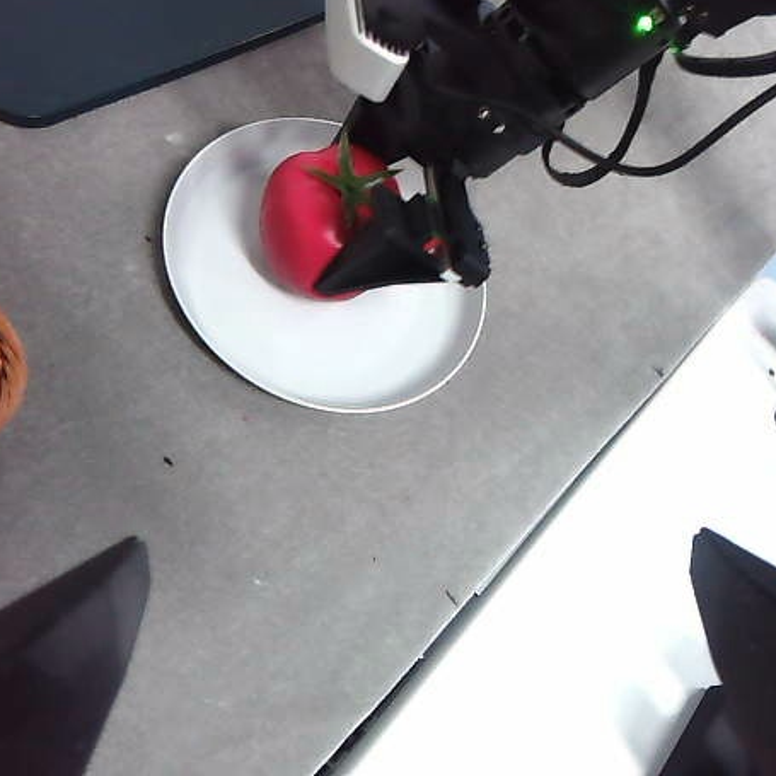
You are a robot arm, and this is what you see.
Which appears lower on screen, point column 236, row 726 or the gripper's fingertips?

Point column 236, row 726 is lower in the image.

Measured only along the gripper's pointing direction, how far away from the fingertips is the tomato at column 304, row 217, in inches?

11.3 inches in the pointing direction.

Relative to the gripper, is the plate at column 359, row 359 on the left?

yes

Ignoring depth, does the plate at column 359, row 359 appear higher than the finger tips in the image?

Yes.

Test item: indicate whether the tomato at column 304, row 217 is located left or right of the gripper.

Going by the photo, left.

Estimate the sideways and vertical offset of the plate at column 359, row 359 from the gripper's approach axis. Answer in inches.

Go 1.4 inches left and 3.0 inches down.

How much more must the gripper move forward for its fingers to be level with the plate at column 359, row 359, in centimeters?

30.3 centimeters along the approach axis.

